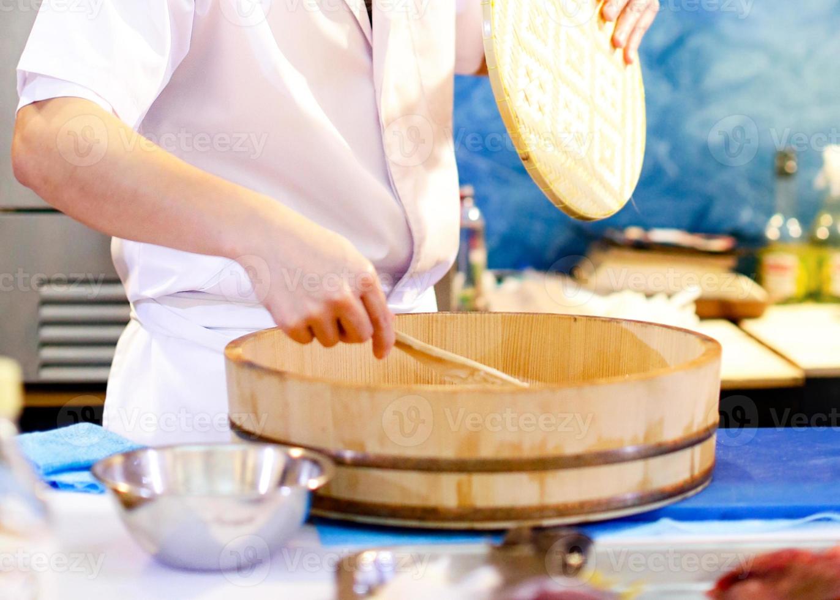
Check which of the blue cloth at pixel 71,455 and the wooden rice tub at pixel 485,433 is farther from the camera. -> The blue cloth
Find the distance between the wooden spoon in tub at pixel 453,363 and the camera. Answer in feet. -> Approximately 4.2 feet
How far does the wooden spoon in tub at pixel 453,363 sit from the stainless steel bowl at pixel 213,500? Answer in feet. -> Approximately 1.1 feet
Distance, the blue cloth at pixel 71,455 to the wooden rice tub at pixel 485,433? Answer in feet. -> Approximately 1.3 feet
Please tell me whether pixel 308,48 or the stainless steel bowl is farther from the camera. -> Pixel 308,48
Let me know whether pixel 208,382 is farther from the camera than 3 feet. Yes or no? -> Yes
Of the two, pixel 441,400 and pixel 136,84, which is closest to the camera? -> Pixel 441,400
